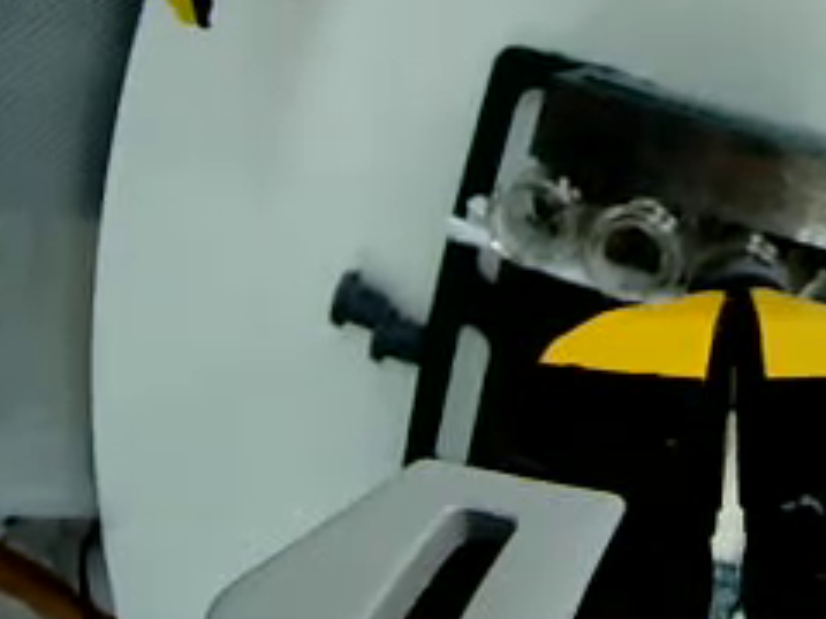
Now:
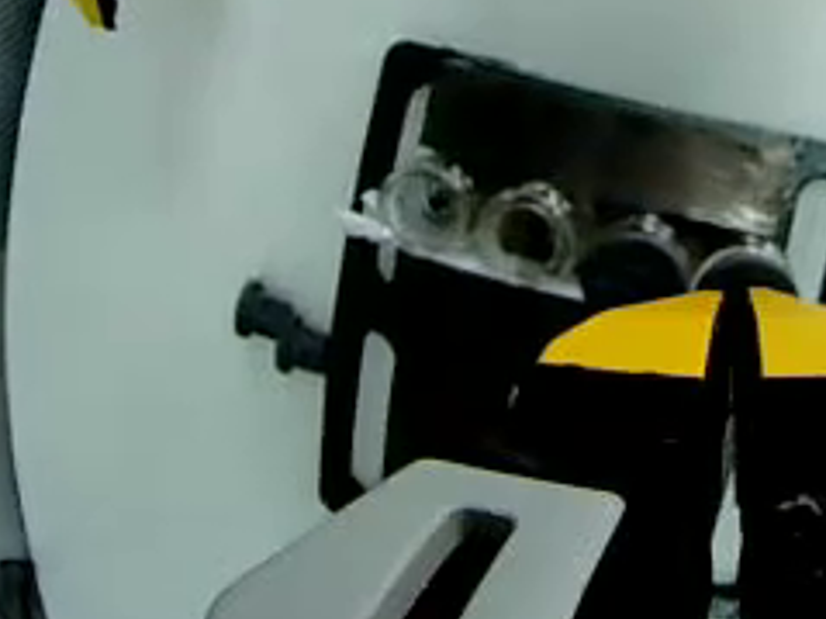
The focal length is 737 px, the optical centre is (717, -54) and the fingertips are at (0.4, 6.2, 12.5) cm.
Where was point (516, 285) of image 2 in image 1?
[620, 296]
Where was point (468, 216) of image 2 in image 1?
[574, 227]
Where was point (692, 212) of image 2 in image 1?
[798, 233]
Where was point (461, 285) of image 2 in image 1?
[563, 291]
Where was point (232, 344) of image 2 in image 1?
[326, 332]
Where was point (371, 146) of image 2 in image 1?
[476, 152]
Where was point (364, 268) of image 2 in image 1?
[464, 269]
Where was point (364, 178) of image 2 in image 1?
[468, 182]
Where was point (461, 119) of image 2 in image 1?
[572, 132]
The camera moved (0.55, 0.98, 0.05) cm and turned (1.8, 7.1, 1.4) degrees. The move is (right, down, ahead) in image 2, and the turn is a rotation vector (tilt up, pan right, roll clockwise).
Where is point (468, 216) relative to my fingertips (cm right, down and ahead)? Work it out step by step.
Same point in image 1: (574, 227)
Lens distortion: large, but it has little effect on this depth
With the camera's turn undone = (574, 227) rotated by (-1.8, -7.1, -1.4) degrees = (481, 268)
Shift in y = 268 - 216 = 52 px
Pixels from centre = 268 - (-54) = 322 px
Depth = (focal length · move down - pixels from centre · move ahead) / shift = (737 · 0.98 - 322 · 0.05) / 52 = (722.26 - 16.1) / 52 = 706.16 / 52 = 13.6 cm
Right of the camera ≈ -5.0 cm
Down from the camera ≈ 5.4 cm
Offset = (right, down, depth) - fingertips = (-5.0, 5.4, 13.6) - (0.4, 6.2, 12.5) = (-5.4, -0.8, 1.1) cm
Between the fingers? no
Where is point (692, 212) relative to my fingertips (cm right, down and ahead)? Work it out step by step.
Same point in image 1: (798, 233)
Lens distortion: too large to triangulate
Depth ≈ 14.8 cm
Right of the camera ≈ -0.5 cm
Down from the camera ≈ 5.6 cm
Offset = (right, down, depth) - fingertips = (-0.5, 5.6, 14.8) - (0.4, 6.2, 12.5) = (-0.9, -0.6, 2.3) cm
Between the fingers? no
